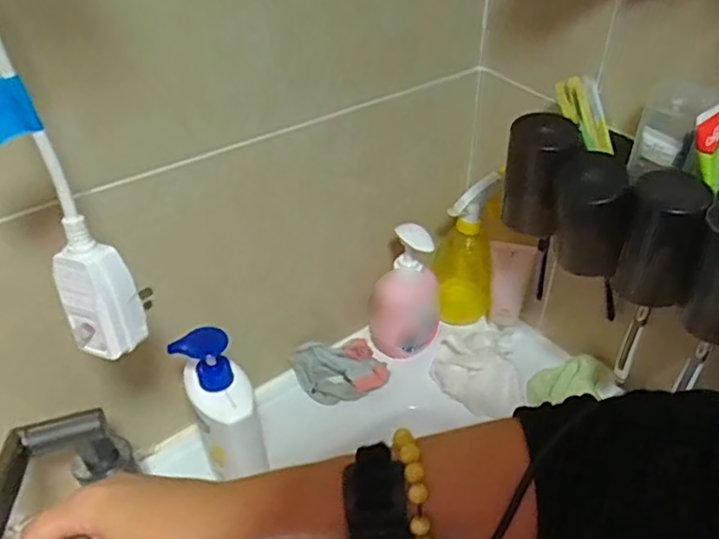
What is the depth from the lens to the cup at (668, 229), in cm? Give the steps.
Opposite edges: (679, 169), (642, 306)
True size parallel to the image plane ≈ 12.1 cm
Size in the image = √((679 − 642)² + (306 − 169)²) = 142 px
Focal length ≈ 620 px
Distance from the camera = focal length × true size ÷ size in the image = 620 × 12.1 ÷ 142 = 52.8 cm
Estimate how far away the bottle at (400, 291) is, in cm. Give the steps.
Opposite edges: (404, 223), (404, 358)
True size parallel to the image plane ≈ 16.3 cm
Size in the image = 358 − 223 = 135 px
Distance from the camera = focal length × true size ÷ size in the image = 620 × 16.3 ÷ 135 = 74.9 cm
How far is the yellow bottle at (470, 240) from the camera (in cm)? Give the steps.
Opposite edges: (478, 180), (465, 325)
True size parallel to the image plane ≈ 18.6 cm
Size in the image = √((478 − 465)² + (325 − 180)²) = 146 px
Distance from the camera = focal length × true size ÷ size in the image = 620 × 18.6 ÷ 146 = 79.0 cm
